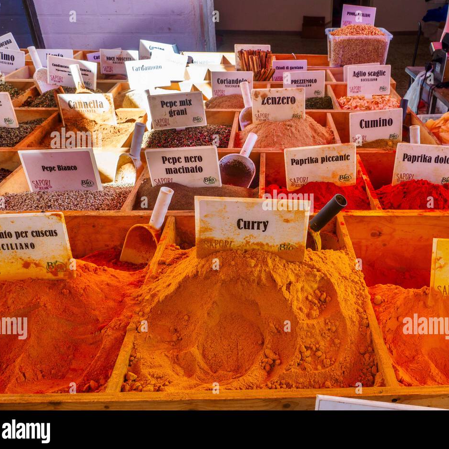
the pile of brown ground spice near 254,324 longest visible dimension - 28.2 cm
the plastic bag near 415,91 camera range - 161.9 cm
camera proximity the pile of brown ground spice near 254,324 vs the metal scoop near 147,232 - The pile of brown ground spice
